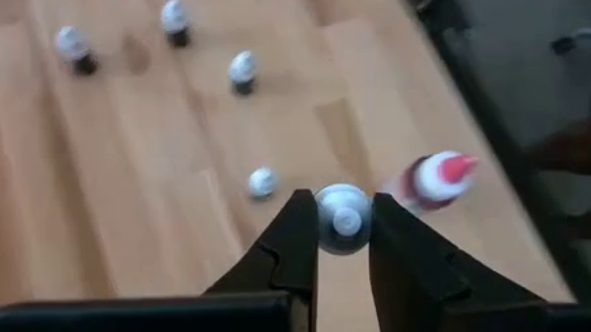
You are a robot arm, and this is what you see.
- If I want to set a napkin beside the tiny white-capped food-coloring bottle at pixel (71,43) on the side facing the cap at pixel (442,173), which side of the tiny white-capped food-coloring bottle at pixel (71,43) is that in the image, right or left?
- right
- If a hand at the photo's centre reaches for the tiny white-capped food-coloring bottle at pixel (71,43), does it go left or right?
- left
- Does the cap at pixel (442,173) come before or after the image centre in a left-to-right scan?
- after
